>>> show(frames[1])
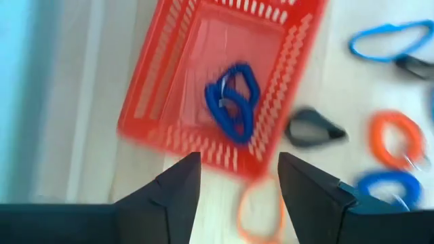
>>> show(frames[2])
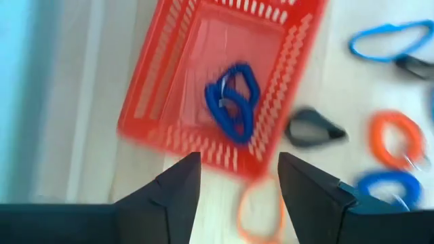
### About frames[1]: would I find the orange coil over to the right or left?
right

